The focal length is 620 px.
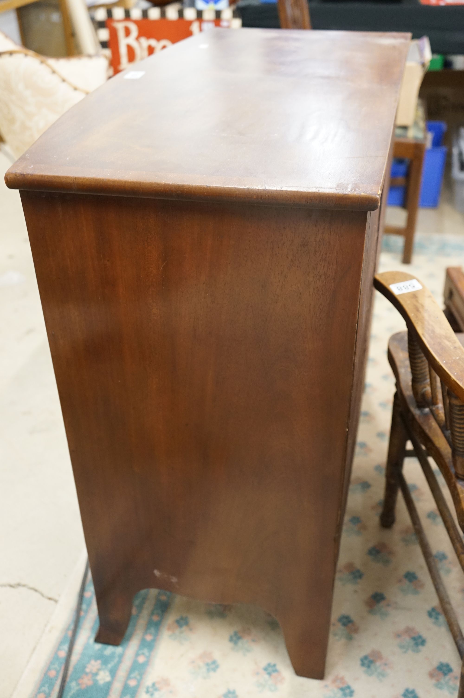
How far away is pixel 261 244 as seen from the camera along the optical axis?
81 centimetres

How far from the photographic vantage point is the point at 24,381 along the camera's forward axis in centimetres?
207

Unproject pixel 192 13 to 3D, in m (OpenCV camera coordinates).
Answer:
(-0.19, -1.60, 2.97)

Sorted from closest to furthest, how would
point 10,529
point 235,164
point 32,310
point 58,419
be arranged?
point 235,164 → point 10,529 → point 58,419 → point 32,310

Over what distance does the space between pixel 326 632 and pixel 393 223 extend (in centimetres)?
228

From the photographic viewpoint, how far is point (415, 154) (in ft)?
8.11

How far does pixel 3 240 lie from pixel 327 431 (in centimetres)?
240

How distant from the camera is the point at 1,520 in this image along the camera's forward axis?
1.59m

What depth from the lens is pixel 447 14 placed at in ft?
9.93

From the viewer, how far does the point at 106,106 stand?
1049 mm

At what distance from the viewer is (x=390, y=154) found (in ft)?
5.44

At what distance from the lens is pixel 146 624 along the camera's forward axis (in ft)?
4.38

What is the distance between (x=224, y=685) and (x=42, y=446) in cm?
89

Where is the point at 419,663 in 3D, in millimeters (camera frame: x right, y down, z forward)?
(377, 631, 1253)

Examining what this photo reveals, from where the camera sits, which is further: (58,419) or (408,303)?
(58,419)

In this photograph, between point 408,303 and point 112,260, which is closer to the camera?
point 112,260

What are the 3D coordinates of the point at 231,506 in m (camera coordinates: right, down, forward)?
(0.00, 0.27, 1.06)

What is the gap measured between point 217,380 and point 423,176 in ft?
8.09

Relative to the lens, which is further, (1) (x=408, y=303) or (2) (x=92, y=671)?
(2) (x=92, y=671)

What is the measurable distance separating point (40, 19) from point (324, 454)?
12.9 feet

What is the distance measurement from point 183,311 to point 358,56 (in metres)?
0.89

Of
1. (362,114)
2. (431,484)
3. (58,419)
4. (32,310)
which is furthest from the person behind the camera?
(32,310)

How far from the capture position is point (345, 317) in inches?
33.0
